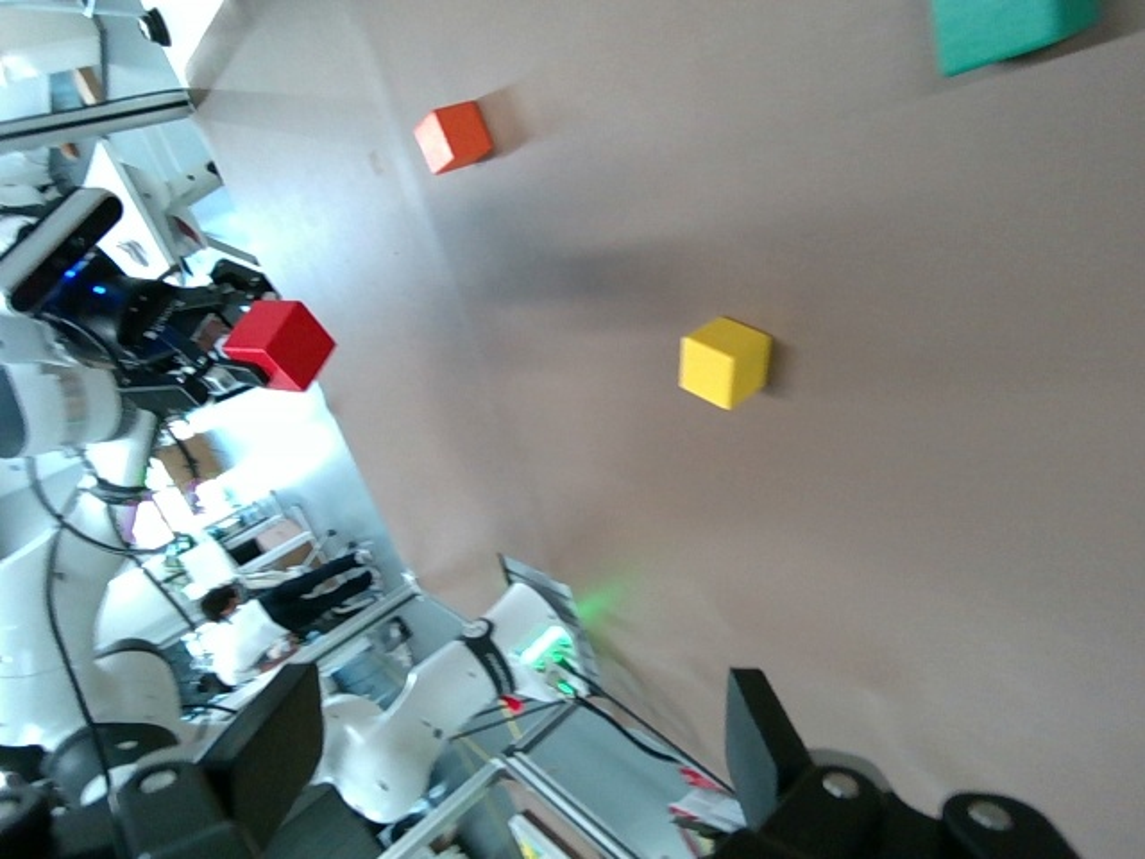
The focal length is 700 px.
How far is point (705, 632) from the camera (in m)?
0.812
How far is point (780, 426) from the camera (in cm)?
57.6
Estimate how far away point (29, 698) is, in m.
0.622
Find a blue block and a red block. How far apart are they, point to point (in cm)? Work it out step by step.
Blue block: pixel (975, 31), depth: about 31.4 cm
Red block: pixel (451, 135), depth: about 66.9 cm
Gap across the image: about 32.2 cm
Depth gap = 66.9 - 31.4 = 35.5 cm
Distance = sqrt(gap across the image^2 + depth gap^2) = sqrt(32.2^2 + 35.5^2) = 47.9 cm
